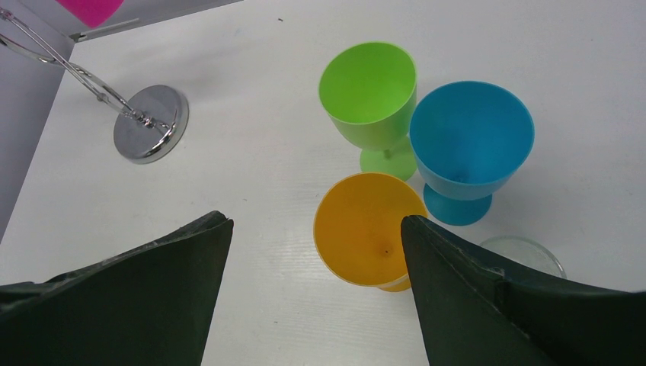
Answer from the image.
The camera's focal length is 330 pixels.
<question>If the image is covered over from the bottom upward, is the blue cup at pixel (471, 125) hidden before the orange cup at pixel (371, 200)?</question>
<answer>no</answer>
<question>Working up from the photo's lower edge, would the orange cup at pixel (371, 200) be met later than the blue cup at pixel (471, 125)?</question>
<answer>no</answer>
<question>Turned upside down, would this picture show the blue cup at pixel (471, 125) on the gripper's right?</question>
<answer>no</answer>
<question>From the camera's view, the space between the orange cup at pixel (371, 200) and the blue cup at pixel (471, 125) lies on which side of the orange cup at pixel (371, 200), right or left?</question>
<answer>right</answer>
